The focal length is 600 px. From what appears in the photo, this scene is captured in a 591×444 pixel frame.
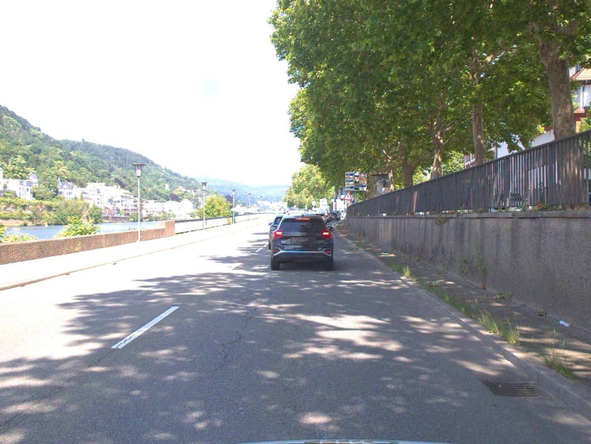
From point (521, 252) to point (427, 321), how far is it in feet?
7.24

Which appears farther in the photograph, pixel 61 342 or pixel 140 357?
pixel 61 342

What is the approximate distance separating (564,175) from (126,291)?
27.8ft

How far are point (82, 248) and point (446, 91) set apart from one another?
16.2m

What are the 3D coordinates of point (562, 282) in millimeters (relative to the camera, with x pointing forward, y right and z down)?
(8153, 3710, 804)

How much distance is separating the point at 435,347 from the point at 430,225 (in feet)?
34.9

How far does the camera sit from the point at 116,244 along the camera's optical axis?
30.3 meters

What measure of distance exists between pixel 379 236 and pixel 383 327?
844 inches

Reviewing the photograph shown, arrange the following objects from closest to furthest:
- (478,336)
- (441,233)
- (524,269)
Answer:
(478,336), (524,269), (441,233)

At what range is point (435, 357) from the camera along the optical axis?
259 inches

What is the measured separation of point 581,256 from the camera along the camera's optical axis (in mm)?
7587

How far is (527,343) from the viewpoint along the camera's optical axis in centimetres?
674

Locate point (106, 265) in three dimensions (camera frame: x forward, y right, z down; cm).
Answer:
(1968, -615, 136)

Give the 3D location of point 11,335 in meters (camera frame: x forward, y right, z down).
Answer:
(8.01, -3.73, 1.42)

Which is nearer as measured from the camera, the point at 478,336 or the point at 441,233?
the point at 478,336

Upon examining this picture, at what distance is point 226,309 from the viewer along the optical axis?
973 centimetres

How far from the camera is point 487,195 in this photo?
40.4 ft

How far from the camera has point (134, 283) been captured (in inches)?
548

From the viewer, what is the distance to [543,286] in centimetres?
882

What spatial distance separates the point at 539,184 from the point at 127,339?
6586 millimetres

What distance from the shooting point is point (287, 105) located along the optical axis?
56.8 metres

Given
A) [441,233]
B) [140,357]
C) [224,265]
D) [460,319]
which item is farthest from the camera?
[224,265]
